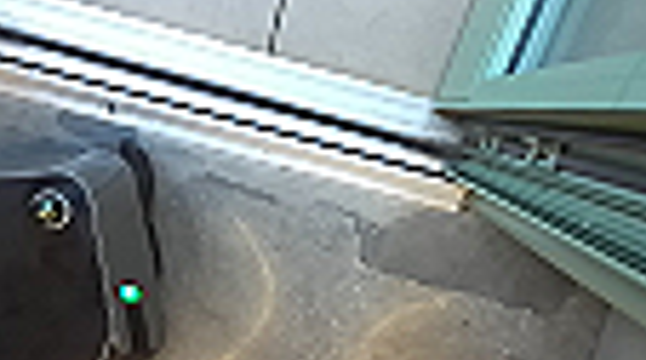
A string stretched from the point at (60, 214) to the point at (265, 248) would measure 0.40 m.
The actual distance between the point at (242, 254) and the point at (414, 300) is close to 0.37 m.
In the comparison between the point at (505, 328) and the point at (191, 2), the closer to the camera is the point at (191, 2).
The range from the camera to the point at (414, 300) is 1.07 m.
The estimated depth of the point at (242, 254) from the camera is 1.06 m.
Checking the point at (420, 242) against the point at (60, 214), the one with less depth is the point at (60, 214).
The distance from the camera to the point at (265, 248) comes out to 1.05 m.
